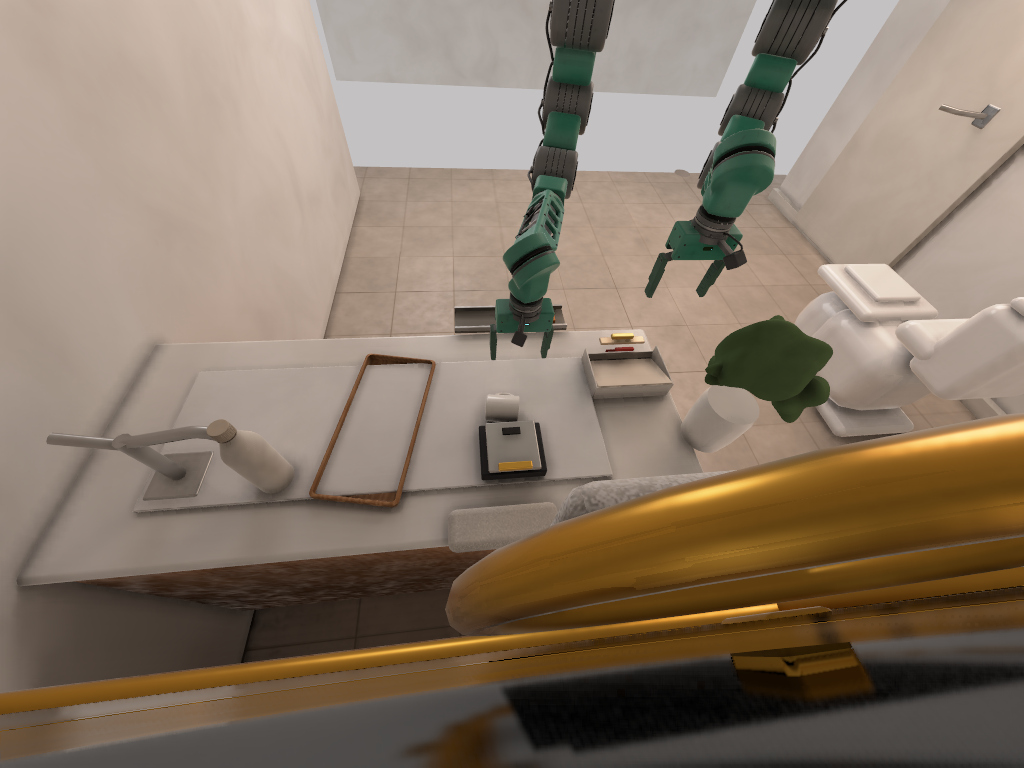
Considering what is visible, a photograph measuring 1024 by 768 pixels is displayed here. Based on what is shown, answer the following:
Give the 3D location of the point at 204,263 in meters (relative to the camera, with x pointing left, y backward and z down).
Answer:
(0.948, -1.148, -0.372)

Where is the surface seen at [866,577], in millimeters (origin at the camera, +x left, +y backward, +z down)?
(-215, -226, 117)

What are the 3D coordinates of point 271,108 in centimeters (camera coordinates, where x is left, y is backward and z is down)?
(103.8, -160.7, -118.9)

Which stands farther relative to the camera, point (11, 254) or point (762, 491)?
point (11, 254)

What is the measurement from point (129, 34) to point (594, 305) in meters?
2.107

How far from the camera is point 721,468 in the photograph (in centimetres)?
177.0

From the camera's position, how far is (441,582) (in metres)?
1.206

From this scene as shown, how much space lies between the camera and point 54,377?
71.8 cm

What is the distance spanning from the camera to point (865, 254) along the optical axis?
8.424ft

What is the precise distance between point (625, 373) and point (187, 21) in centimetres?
166.6

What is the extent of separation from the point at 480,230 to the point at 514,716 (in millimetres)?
2974

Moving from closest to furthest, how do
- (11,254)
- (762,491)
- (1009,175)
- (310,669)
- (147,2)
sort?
(762,491)
(310,669)
(11,254)
(147,2)
(1009,175)

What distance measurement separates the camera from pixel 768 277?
105.45 inches

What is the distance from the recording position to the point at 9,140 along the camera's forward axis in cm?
66.4

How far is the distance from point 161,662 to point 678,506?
4.640ft

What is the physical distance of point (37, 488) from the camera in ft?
2.237

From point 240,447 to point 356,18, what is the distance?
17.588 feet

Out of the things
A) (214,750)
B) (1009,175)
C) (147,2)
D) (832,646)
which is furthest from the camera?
(1009,175)

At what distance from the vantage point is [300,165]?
73.75 inches

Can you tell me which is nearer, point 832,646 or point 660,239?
point 832,646

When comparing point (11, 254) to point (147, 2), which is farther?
point (147, 2)

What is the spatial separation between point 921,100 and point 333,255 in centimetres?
365.1

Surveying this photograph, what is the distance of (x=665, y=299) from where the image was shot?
246.3 cm
